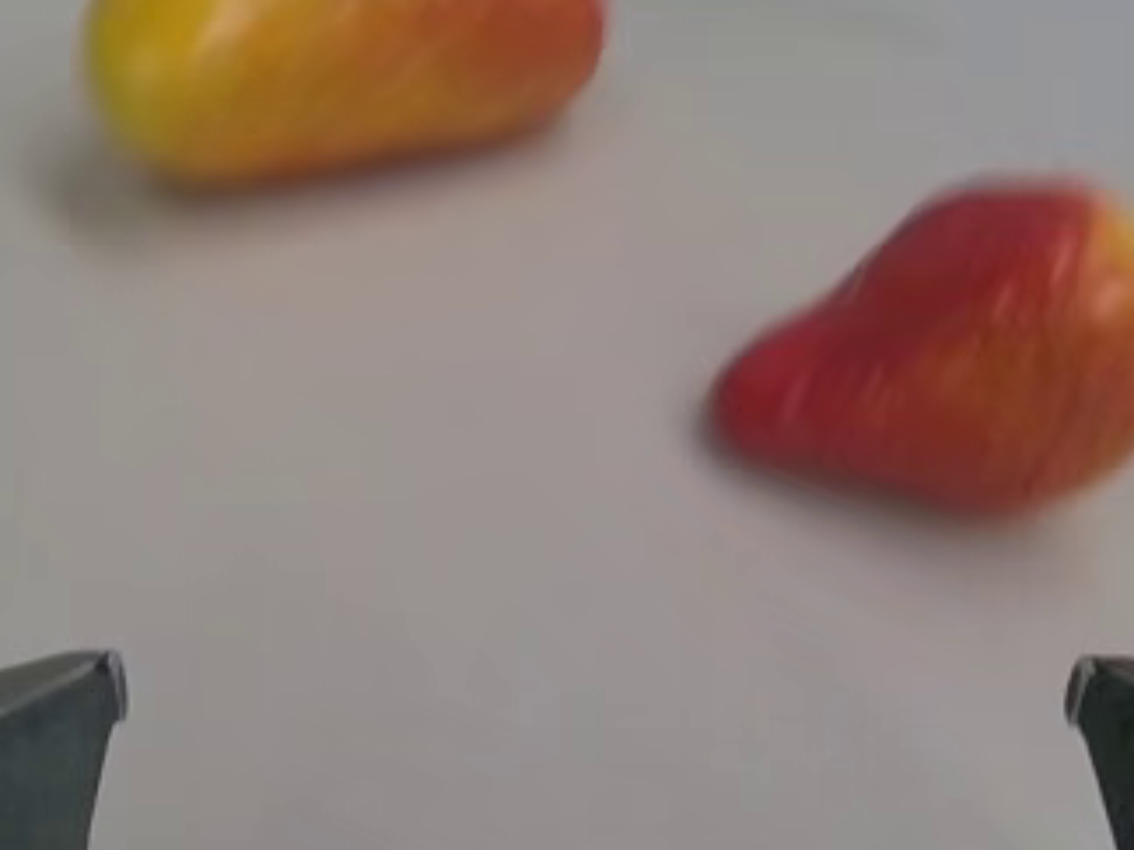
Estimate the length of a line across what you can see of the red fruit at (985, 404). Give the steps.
Real size ≈ 5.1 cm
Edge pixels: (866, 255), (1060, 498)
Size in the image = √((1060 - 866)² + (498 - 255)²) = 311 px
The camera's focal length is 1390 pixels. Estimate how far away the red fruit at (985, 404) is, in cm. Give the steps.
Distance = focal length · real size / size in the image = 1390 · 5.1 / 311 = 22.8 cm
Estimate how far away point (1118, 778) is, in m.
0.096
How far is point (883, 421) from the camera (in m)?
0.222
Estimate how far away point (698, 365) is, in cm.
25.8
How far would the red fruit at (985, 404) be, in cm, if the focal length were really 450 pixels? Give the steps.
Distance = focal length · real size / size in the image = 450 · 5.1 / 311 = 7.4 cm
